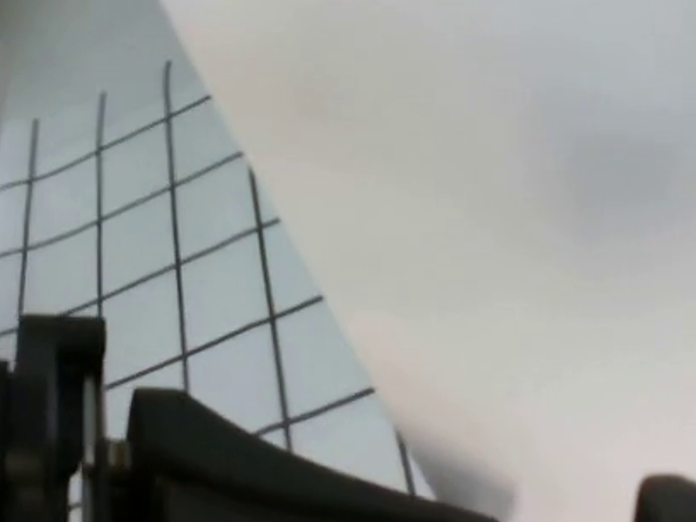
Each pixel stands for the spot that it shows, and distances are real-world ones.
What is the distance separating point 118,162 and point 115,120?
0.029 metres

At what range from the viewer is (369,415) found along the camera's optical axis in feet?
1.118

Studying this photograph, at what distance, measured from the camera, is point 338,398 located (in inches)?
13.72

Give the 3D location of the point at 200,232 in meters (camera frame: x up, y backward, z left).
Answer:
(0.011, -0.415, 0.060)

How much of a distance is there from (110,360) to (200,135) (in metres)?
0.110

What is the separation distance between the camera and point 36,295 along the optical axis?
1.418 ft

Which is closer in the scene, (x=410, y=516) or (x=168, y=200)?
(x=410, y=516)

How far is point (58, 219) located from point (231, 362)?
131 millimetres

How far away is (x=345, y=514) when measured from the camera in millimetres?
185

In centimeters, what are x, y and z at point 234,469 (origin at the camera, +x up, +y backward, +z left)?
(-3.7, -18.1, 2.0)

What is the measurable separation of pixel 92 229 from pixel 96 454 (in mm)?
279

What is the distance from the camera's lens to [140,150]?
18.04 inches

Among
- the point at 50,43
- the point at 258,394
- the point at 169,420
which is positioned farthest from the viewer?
the point at 50,43

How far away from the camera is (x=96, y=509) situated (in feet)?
0.546

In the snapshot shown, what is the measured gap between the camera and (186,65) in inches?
18.78

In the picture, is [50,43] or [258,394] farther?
[50,43]

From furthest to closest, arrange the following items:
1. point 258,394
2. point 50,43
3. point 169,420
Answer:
point 50,43
point 258,394
point 169,420

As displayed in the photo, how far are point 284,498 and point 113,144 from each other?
31.9 cm

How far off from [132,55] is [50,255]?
0.117m

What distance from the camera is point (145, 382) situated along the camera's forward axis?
0.381m

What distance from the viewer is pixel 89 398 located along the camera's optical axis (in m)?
0.188

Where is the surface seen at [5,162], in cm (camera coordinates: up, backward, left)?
(4.8, -49.7, 16.6)

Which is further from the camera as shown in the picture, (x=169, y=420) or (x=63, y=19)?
(x=63, y=19)
